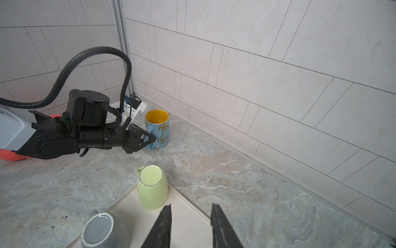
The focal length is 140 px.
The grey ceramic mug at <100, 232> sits 10.0 inches from the camera.
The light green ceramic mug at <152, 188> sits 12.8 inches from the camera.
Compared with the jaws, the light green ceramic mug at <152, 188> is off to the left.
